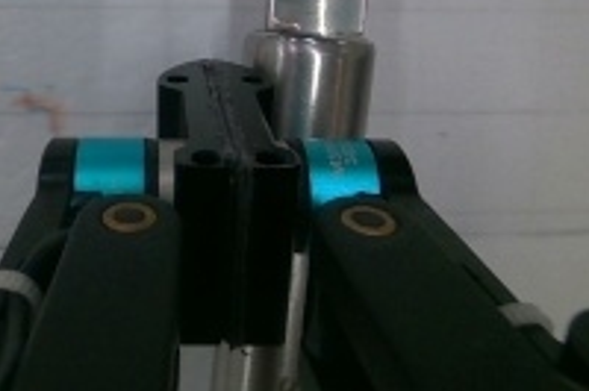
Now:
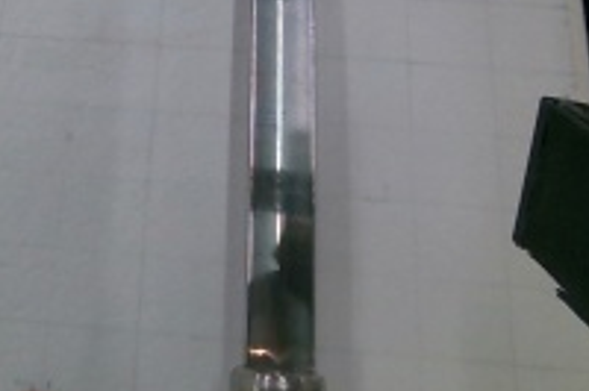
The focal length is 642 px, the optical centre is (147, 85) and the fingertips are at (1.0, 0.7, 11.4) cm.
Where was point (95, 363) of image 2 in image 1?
[109, 54]
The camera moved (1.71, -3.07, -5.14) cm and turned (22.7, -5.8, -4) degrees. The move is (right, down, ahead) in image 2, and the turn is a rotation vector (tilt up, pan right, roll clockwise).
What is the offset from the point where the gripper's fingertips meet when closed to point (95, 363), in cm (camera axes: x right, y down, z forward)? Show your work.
In image 1: (109, 54)
Lens distortion: small
With the camera's turn undone = (109, 54) rotated by (-22.7, 5.8, 4) degrees = (168, 317)
Disparity in x = 168 - 95 = 73 px
Pixels from centre = 168 - 147 = 21 px
Depth = (focal length * move right - pixels from centre * move ahead) / disparity = (642 * 1.71 - 21 * (-5.14)) / 73 = (1097.82 - (-107.94)) / 73 = 1205.76 / 73 = 16.5 cm
Right of the camera = (x - centre x) * depth / focal length = (95 - 147) * 16.5 / 642 = -1.3 cm
Down from the camera = (y - centre y) * depth / focal length = (363 - 85) * 16.5 / 642 = 7.1 cm
Offset = (right, down, depth) - fingertips = (-1.3, 7.1, 16.5) - (1.0, 0.7, 11.4) = (-2.3, 6.4, 5.1) cm
Between the fingers? no
